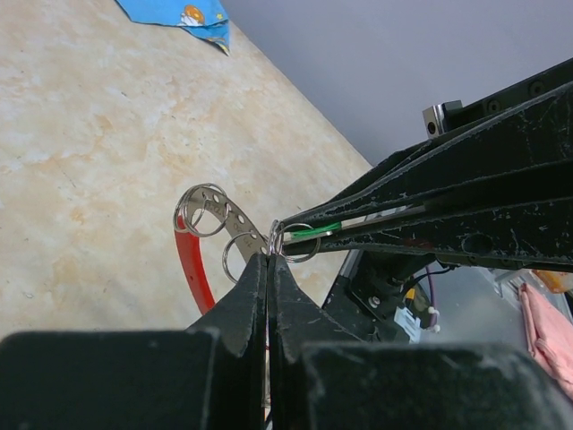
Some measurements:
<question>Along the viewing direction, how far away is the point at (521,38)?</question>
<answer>about 606 millimetres</answer>
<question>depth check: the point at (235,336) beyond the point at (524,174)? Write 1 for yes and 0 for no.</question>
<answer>0</answer>
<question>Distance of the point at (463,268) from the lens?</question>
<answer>about 704 millimetres</answer>
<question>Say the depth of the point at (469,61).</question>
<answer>about 642 millimetres</answer>
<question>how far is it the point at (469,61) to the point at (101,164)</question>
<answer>about 594 millimetres</answer>
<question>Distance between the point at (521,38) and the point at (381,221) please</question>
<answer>about 621 millimetres</answer>
